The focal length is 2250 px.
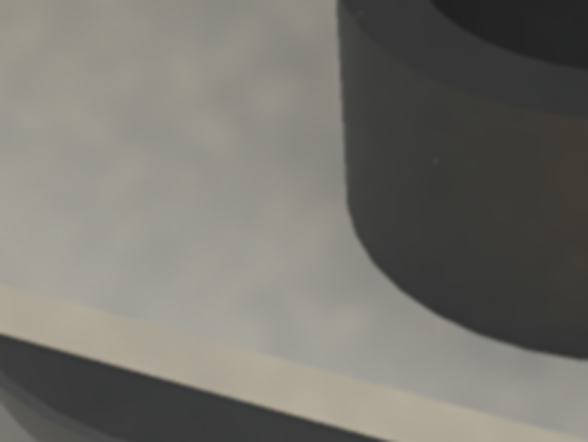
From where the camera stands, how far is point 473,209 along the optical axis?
0.364 m

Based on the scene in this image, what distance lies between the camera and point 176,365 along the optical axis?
39.0 cm

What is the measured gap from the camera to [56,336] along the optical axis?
15.75 inches

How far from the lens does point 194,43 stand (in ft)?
1.509

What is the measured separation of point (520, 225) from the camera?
36.1 cm

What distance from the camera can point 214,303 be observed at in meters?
0.391

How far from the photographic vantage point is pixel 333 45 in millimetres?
456
